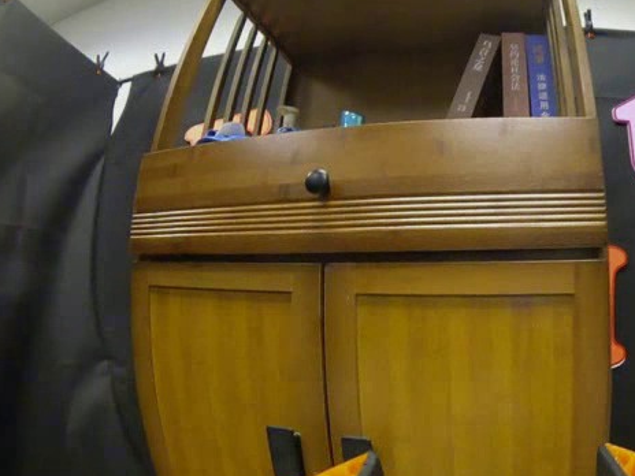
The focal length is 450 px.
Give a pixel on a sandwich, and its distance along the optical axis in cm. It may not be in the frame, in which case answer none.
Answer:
none
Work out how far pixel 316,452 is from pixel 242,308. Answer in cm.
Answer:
20.1 centimetres
